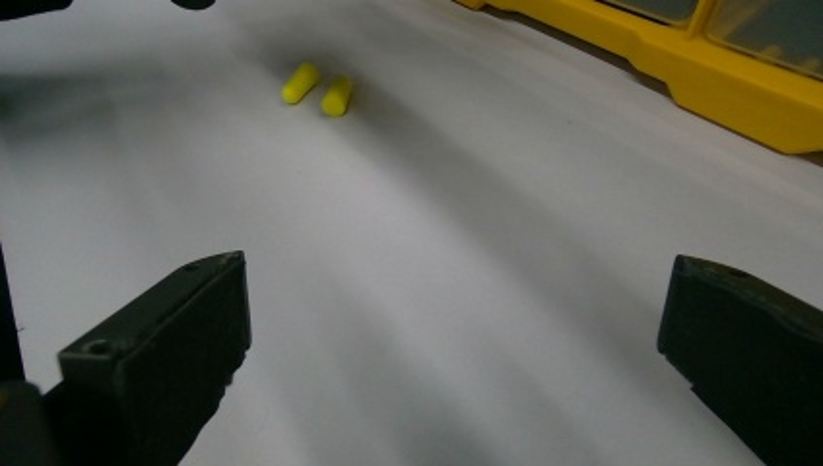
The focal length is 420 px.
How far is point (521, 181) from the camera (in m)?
0.182
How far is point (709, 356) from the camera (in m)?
0.073
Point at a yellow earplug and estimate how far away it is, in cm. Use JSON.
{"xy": [303, 80], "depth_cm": 23.6}
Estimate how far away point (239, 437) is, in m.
0.134
